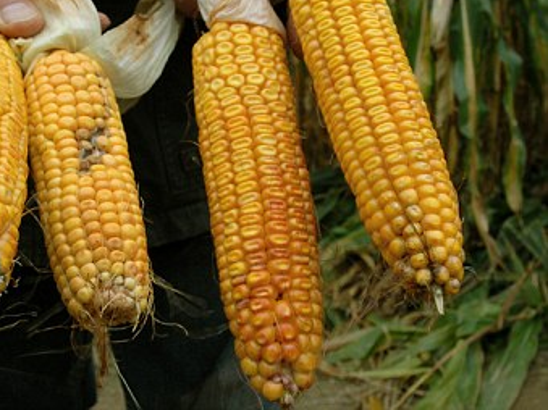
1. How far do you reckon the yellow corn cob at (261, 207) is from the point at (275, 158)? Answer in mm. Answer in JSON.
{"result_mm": 29}
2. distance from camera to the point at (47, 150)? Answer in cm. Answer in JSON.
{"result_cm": 79.2}
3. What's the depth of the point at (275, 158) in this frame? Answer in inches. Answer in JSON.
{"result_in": 31.5}
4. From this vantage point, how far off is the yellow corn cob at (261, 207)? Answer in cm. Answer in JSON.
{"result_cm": 78.9}
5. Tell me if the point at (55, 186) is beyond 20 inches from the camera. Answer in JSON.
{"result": true}
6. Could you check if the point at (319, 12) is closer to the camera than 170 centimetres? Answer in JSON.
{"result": true}
